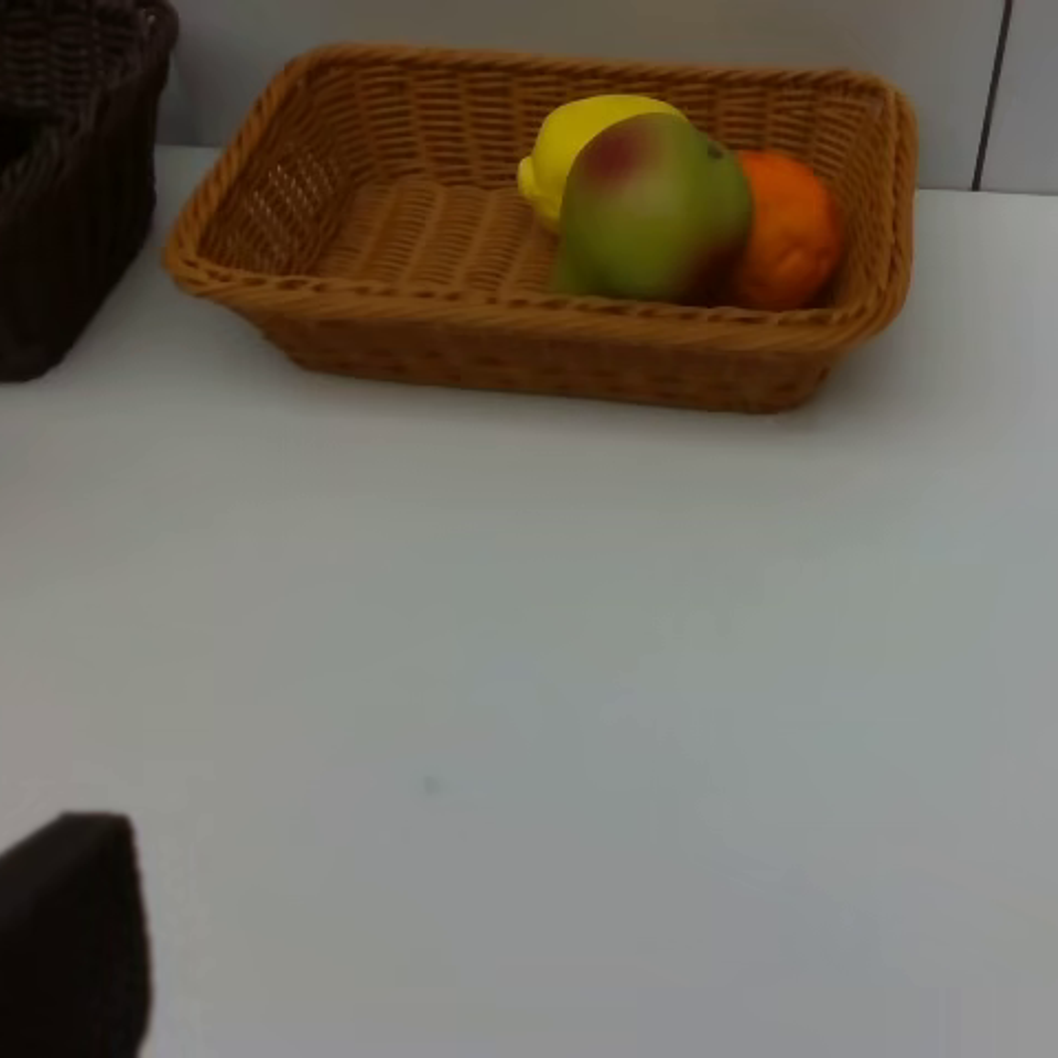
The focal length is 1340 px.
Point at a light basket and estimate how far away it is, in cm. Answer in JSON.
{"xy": [530, 355], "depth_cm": 55.4}
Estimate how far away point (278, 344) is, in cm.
57.3
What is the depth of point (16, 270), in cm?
55.5
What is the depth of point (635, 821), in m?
0.439
